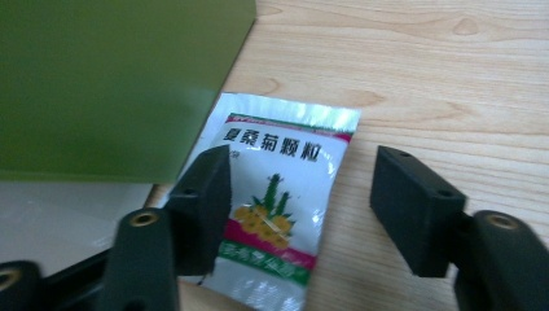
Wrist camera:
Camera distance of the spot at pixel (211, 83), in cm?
~13.5 cm
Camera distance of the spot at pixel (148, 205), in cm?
~11.7 cm
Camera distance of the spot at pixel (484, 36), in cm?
~14.6 cm
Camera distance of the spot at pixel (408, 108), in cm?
~12.9 cm
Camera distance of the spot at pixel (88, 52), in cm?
~7.1 cm
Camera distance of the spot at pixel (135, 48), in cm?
~8.6 cm
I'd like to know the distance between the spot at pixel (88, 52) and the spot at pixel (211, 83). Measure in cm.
~6.7 cm
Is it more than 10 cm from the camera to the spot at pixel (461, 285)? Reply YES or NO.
NO
